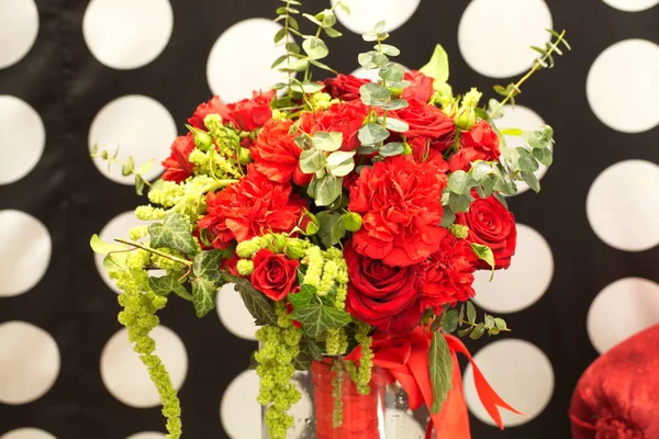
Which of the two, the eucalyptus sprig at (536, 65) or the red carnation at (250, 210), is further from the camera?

eucalyptus sprig

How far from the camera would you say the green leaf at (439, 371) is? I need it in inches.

27

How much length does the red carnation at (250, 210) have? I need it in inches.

3

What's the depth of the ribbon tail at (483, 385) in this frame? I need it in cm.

76

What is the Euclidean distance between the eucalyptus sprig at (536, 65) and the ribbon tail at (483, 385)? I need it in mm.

238

